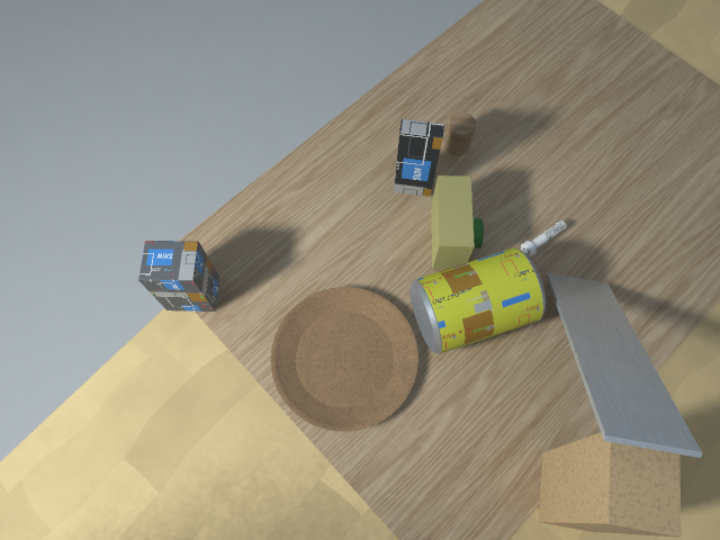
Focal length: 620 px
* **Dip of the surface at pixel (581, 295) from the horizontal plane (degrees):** 44°
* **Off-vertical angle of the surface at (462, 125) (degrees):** 90°
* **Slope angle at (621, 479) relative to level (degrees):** 0°
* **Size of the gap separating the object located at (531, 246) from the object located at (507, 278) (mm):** 27 mm
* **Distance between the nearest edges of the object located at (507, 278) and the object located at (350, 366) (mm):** 8 mm
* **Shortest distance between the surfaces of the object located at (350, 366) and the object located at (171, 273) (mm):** 69 mm
